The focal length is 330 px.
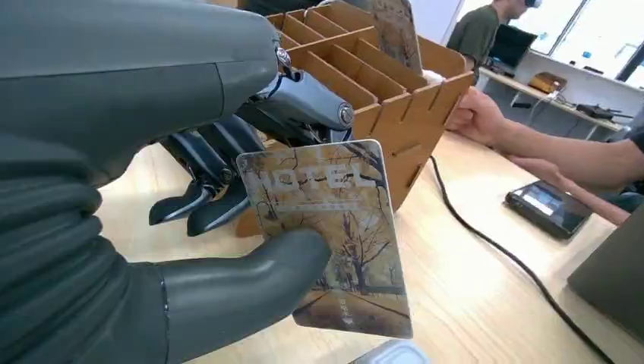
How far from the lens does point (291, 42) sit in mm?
317

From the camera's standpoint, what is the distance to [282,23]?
36.4 cm

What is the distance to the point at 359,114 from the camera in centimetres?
22.8

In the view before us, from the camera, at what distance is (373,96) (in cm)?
23.7

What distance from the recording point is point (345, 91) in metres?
0.258
